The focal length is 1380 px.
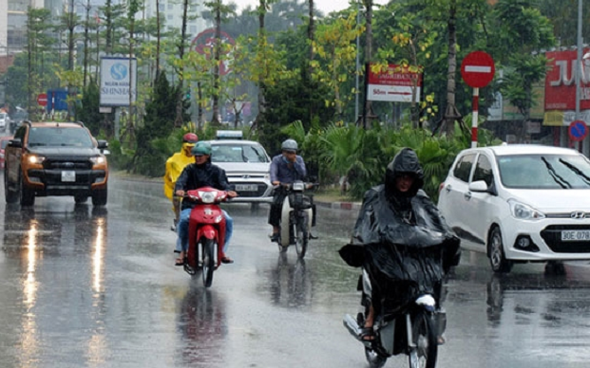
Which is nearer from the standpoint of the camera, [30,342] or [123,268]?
[30,342]

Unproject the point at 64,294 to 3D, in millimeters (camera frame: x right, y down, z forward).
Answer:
(-2383, 1143, 14312)

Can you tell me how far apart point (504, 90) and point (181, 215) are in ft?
172

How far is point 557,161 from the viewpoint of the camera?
725 inches

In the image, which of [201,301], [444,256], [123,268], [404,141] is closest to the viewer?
[444,256]

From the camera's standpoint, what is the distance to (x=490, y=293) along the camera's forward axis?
1521 cm

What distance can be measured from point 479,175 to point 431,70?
5144cm

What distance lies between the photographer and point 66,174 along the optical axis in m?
30.2

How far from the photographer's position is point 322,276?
1689 cm

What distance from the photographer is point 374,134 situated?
33715 mm

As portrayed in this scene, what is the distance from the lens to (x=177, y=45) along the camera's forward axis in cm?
6465

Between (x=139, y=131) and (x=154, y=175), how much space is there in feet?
10.6

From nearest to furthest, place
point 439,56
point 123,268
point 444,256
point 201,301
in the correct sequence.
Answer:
point 444,256
point 201,301
point 123,268
point 439,56

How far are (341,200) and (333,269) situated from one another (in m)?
17.8

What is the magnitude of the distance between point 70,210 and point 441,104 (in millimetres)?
45098

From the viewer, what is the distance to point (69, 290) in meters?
14.6

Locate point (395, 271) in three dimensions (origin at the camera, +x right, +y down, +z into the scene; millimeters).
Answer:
(678, 592, 9315)

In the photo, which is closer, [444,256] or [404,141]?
[444,256]

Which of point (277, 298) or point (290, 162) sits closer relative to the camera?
point (277, 298)

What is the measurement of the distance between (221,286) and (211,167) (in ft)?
5.37

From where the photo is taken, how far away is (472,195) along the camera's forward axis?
18.7m

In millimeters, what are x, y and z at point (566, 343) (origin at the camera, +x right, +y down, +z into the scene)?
(2230, 1314, 11328)

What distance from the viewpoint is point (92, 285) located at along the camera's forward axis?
1526cm
